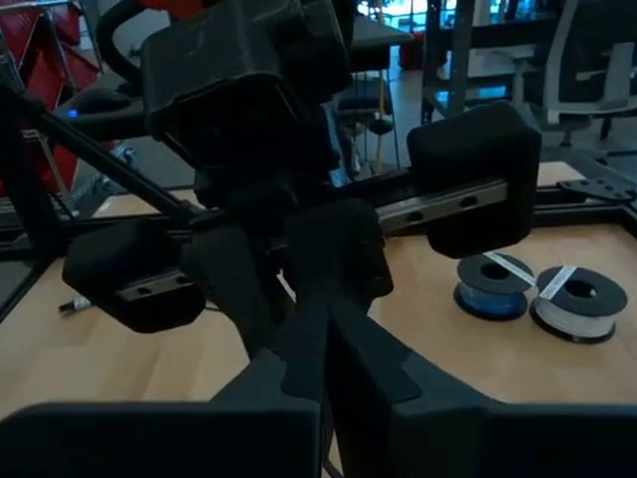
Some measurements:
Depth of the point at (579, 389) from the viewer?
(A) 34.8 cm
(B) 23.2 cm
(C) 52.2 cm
(A) 34.8 cm
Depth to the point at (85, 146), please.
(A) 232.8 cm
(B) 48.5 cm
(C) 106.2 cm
(B) 48.5 cm
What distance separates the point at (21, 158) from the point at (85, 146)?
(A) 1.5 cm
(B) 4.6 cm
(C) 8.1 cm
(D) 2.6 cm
(C) 8.1 cm
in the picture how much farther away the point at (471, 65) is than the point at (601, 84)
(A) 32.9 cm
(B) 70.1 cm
(A) 32.9 cm
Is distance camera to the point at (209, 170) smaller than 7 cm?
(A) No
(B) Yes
(A) No
